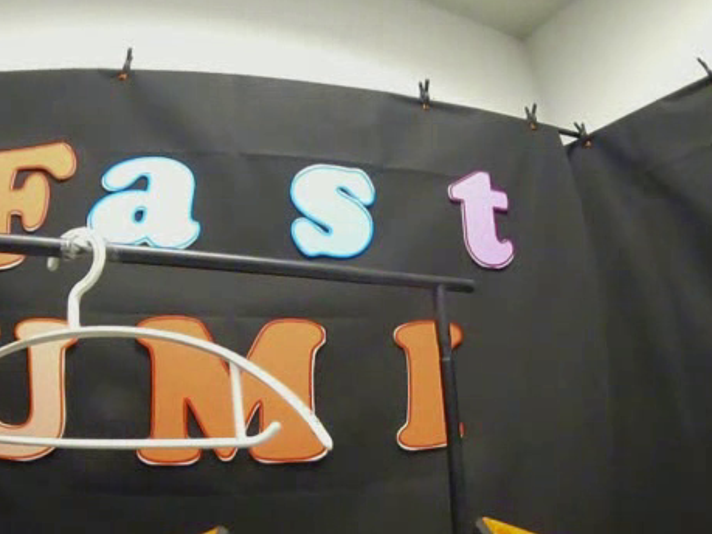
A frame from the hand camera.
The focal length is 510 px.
**Question:** How far into the scene is the spot at column 439, row 401, counting from the camera?
(A) 1.066 m
(B) 0.416 m
(C) 0.666 m
(D) 1.706 m
**Answer:** A

**Question:** Which has the lower depth value, the spot at column 701, row 166 or the spot at column 563, row 135?
(A) the spot at column 563, row 135
(B) the spot at column 701, row 166
**Answer:** B

**Question:** Could you estimate how far the spot at column 258, row 134 is from the camera?
(A) 0.554 m
(B) 0.270 m
(C) 0.132 m
(D) 1.136 m
**Answer:** D

**Question:** Report the point-to-point distance between the spot at column 258, row 134 and the spot at column 701, row 166.
(A) 1.787 m
(B) 1.182 m
**Answer:** B

**Question:** How far is the spot at column 706, row 469 located from the spot at column 461, row 218?
(A) 0.508 m
(B) 0.985 m
(C) 3.702 m
(D) 1.910 m
**Answer:** B

**Question:** At what distance from the camera does the spot at column 461, row 218 appear?
(A) 1.212 m
(B) 2.629 m
**Answer:** A

**Question:** Estimate how far from the lens the spot at column 141, row 84 is.
(A) 1.111 m
(B) 1.657 m
**Answer:** A

**Question:** Quick one: depth of the spot at column 706, row 469?
(A) 0.924 m
(B) 0.455 m
**Answer:** A

